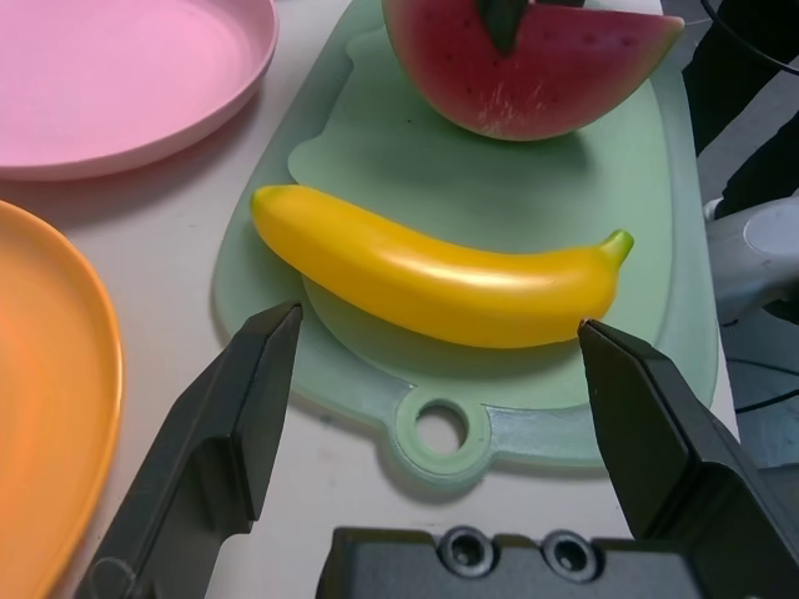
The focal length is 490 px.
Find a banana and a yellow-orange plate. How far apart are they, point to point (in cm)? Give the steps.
Banana: pixel (436, 282), depth ≈ 18.3 cm
Yellow-orange plate: pixel (49, 413), depth ≈ 17.2 cm
Offset across the image ≈ 14.5 cm
Depth offset = 18.3 - 17.2 = 1.1 cm
Straight-line distance = sqrt(offset across the image^2 + depth offset^2) = sqrt(14.5^2 + 1.1^2) = 14.5 cm
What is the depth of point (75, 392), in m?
0.17
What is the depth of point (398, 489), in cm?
17.5
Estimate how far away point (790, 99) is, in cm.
160.8
